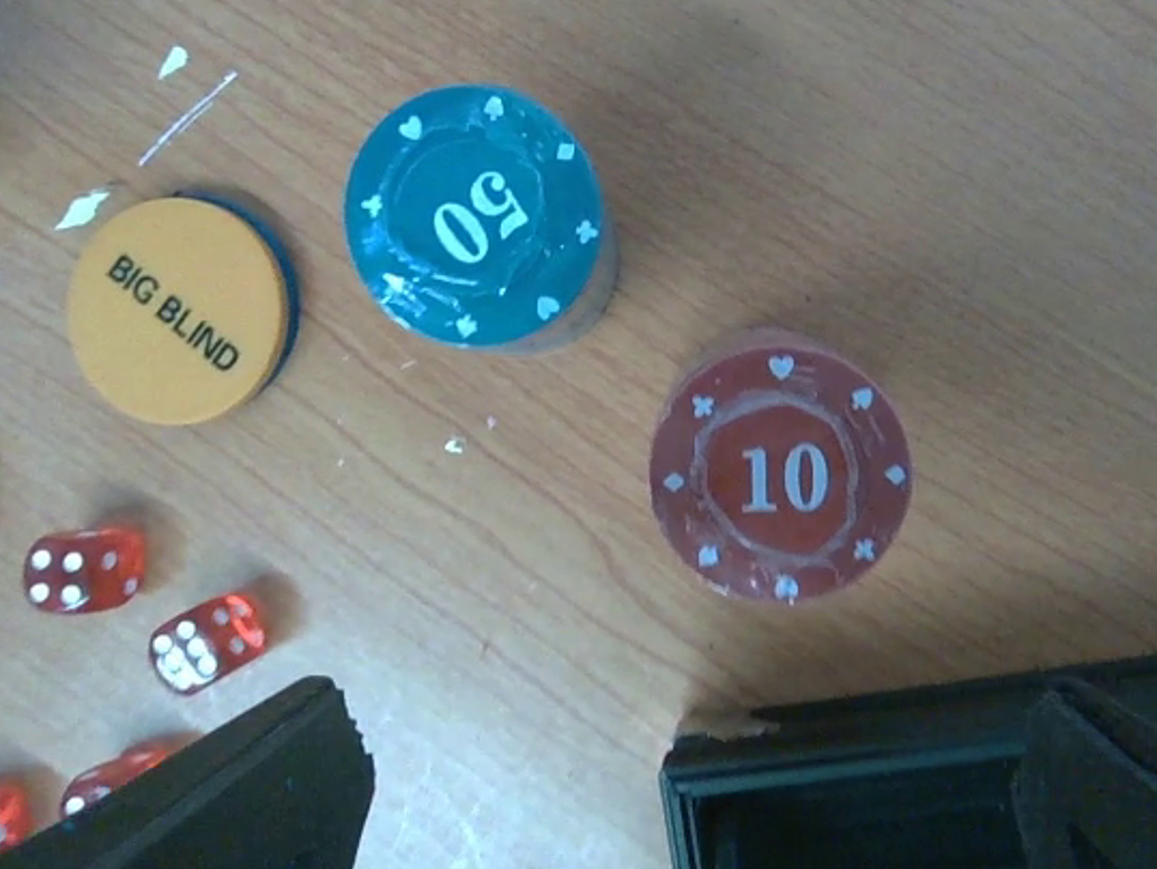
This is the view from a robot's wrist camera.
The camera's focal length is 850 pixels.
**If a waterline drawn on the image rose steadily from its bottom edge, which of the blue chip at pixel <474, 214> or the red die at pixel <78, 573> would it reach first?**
the red die

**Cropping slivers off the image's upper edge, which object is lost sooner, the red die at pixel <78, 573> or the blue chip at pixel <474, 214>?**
the blue chip

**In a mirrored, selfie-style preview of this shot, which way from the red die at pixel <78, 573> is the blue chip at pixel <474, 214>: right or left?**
left

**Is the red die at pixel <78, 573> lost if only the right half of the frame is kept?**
yes

